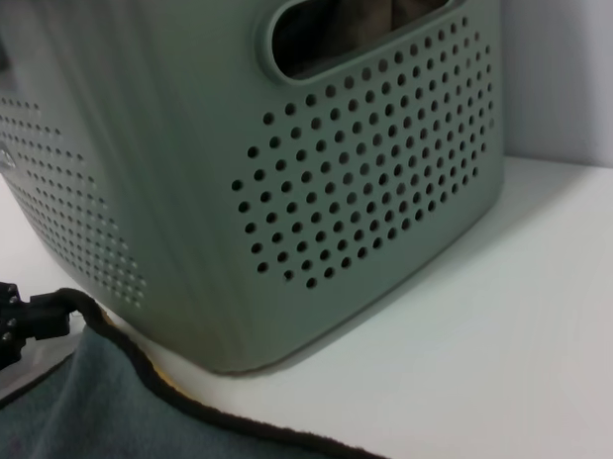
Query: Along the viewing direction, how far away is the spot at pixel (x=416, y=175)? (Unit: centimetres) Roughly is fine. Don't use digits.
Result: Thirty-one centimetres
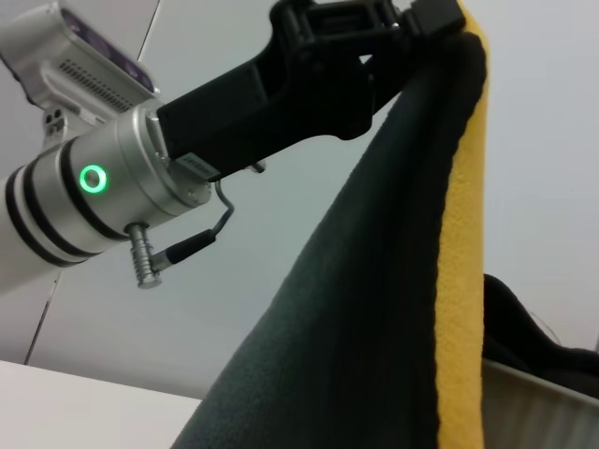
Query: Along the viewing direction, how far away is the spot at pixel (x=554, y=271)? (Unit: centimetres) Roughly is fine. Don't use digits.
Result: Sixty-nine centimetres
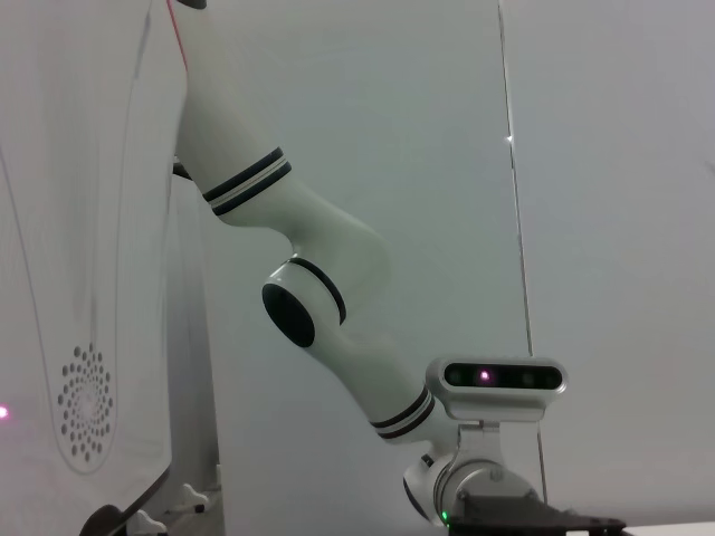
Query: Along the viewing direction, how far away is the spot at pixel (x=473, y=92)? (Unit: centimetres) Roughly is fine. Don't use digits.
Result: Eighty-two centimetres
